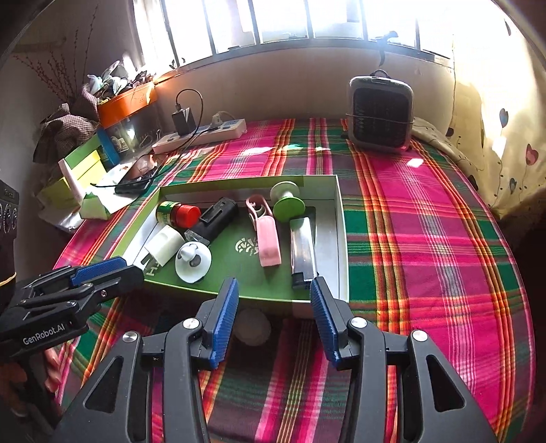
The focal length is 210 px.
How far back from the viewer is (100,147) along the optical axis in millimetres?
466

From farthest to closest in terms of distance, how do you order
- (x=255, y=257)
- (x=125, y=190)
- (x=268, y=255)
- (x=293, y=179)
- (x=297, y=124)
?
(x=297, y=124), (x=125, y=190), (x=293, y=179), (x=255, y=257), (x=268, y=255)

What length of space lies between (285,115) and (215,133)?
0.672 feet

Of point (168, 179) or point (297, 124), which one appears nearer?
point (168, 179)

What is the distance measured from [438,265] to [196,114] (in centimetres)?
70.4

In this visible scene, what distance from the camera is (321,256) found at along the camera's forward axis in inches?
7.57

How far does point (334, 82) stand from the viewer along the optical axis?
1.419 feet

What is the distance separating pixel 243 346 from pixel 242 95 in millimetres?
593

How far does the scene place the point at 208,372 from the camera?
0.421 feet

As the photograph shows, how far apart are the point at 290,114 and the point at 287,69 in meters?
0.13

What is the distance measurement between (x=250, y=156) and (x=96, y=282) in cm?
31.8

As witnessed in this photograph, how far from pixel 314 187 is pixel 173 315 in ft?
0.66

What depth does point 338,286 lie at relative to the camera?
167 mm

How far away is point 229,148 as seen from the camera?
1.336 feet

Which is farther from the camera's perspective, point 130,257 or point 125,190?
point 125,190

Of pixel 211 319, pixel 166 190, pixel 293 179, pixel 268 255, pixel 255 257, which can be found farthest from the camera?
pixel 166 190

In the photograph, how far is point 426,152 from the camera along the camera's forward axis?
0.32 m

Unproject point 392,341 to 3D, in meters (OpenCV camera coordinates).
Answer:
(0.049, 0.048, 0.066)

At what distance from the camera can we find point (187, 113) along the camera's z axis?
452 mm

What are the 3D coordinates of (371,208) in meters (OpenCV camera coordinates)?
(0.116, -0.016, 0.230)

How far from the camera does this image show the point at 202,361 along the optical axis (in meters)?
0.06

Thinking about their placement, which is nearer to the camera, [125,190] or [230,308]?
[230,308]

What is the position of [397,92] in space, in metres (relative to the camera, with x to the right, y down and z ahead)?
(0.195, -0.205, 0.244)
